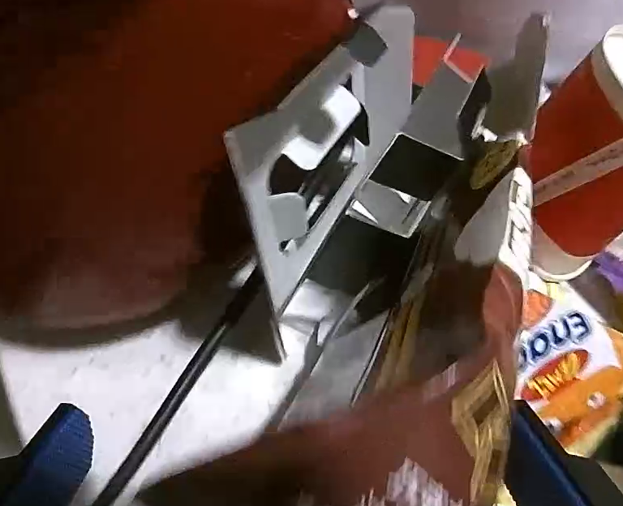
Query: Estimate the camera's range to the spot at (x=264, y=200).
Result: 13.7 cm
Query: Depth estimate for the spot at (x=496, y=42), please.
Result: 25.0 cm
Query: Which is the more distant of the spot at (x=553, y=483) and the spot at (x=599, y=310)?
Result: the spot at (x=599, y=310)
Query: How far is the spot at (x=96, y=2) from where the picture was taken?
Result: 9.1 cm
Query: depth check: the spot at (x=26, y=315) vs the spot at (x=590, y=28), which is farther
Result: the spot at (x=590, y=28)
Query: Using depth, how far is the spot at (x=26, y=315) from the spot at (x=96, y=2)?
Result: 12.6 cm
